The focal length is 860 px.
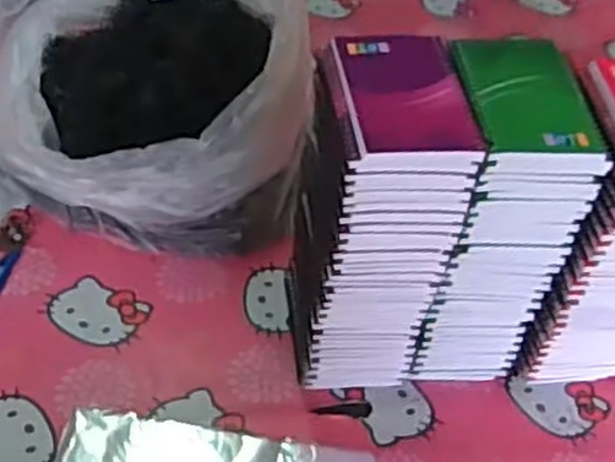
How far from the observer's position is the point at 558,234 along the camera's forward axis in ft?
2.187

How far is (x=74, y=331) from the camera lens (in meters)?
0.765

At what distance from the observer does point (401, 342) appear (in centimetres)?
72.3

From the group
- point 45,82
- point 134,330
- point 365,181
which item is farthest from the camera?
point 45,82

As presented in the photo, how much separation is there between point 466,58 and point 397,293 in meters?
0.182

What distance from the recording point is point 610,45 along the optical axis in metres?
1.219

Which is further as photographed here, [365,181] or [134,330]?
[134,330]

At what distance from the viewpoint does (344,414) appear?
2.417 ft

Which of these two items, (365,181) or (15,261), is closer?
(365,181)

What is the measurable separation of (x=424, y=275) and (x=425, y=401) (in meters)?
0.152

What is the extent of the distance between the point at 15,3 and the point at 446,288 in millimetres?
538

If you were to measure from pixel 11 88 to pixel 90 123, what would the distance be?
3.13 inches

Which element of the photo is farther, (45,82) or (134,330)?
(45,82)

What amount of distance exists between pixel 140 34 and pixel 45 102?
0.123m

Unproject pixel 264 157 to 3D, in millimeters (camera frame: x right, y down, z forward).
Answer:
(-42, -69, 829)

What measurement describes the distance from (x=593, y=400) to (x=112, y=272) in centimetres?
46.2

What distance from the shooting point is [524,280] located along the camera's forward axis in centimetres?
70.6

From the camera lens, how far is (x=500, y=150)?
0.594 meters

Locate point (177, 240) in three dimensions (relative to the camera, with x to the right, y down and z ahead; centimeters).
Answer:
(-12.7, 1.0, 83.4)

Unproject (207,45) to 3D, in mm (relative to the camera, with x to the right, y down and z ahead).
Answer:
(-96, -176, 839)

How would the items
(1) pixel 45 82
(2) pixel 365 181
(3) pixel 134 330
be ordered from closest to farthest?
1. (2) pixel 365 181
2. (3) pixel 134 330
3. (1) pixel 45 82

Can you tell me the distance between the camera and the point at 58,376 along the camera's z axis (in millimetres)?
727

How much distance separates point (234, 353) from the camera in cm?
76.8
